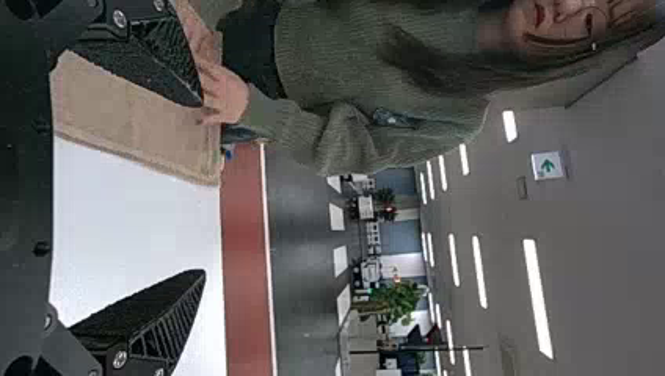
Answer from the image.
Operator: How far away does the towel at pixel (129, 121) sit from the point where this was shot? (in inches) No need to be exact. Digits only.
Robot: 17
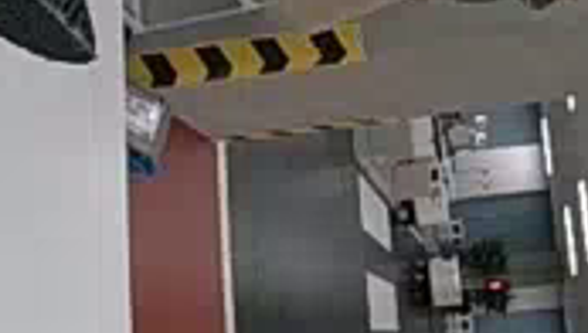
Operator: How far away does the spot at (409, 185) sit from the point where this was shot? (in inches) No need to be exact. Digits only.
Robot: 359
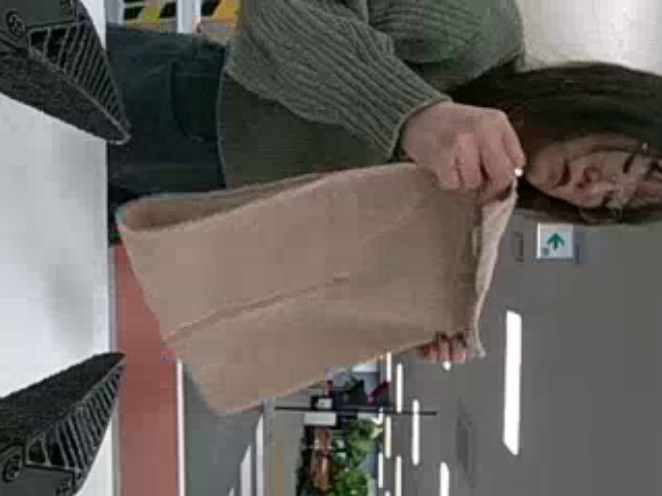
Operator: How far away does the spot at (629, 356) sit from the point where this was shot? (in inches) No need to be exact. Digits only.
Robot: 100
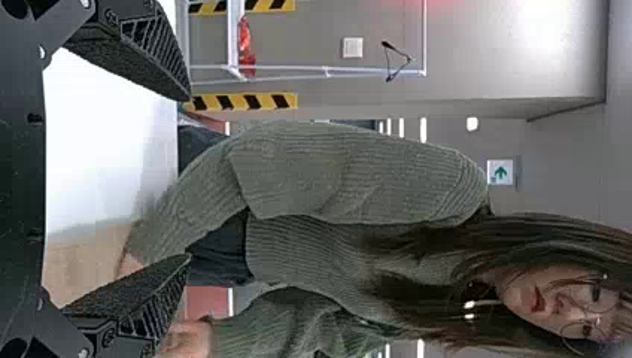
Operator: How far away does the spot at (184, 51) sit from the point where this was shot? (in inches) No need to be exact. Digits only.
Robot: 83
